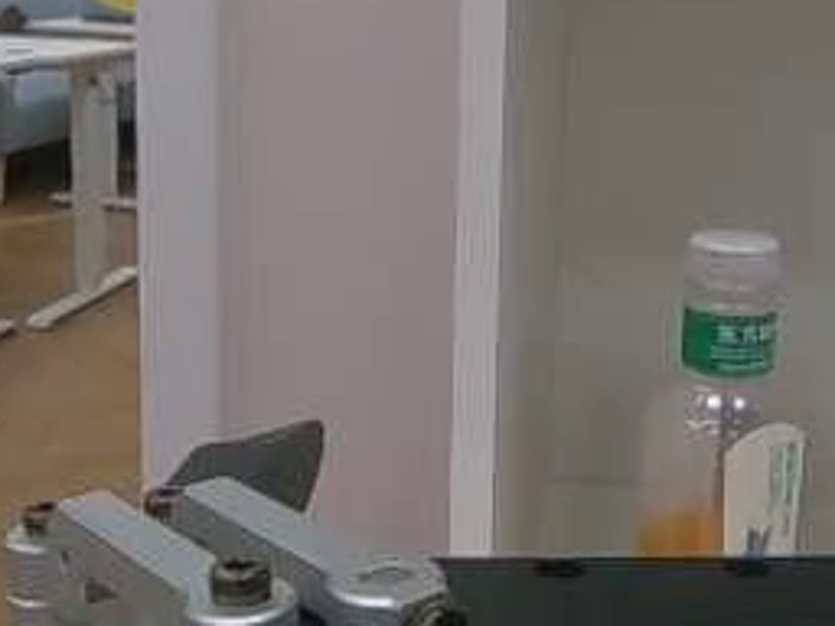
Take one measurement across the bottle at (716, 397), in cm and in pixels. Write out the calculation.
True size ≈ 4.2 cm
Edges: (669, 385), (764, 410)
Size in the image = √((764 − 669)² + (410 − 385)²) = 98 px
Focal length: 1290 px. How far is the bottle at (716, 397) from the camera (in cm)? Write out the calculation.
Depth = focal length × true size ÷ size in the image = 1290 × 4.2 ÷ 98 = 55.3 cm
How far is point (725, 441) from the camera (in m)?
0.539
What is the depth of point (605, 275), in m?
0.765
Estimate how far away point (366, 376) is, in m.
0.800
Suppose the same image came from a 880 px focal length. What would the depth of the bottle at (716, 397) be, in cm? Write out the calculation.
Depth = focal length × true size ÷ size in the image = 880 × 4.2 ÷ 98 = 37.7 cm
